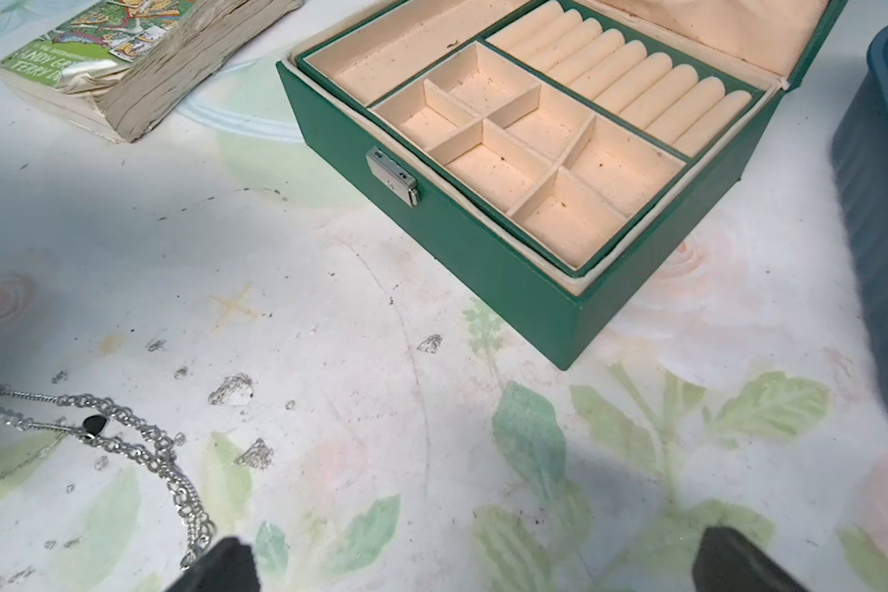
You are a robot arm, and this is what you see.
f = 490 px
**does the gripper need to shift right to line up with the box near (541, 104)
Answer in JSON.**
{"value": true}

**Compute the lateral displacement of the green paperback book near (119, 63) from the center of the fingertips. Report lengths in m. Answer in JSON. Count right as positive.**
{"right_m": -0.250}

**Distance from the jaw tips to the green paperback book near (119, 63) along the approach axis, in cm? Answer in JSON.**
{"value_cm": 30.7}

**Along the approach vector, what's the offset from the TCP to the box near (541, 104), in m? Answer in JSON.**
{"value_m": 0.230}

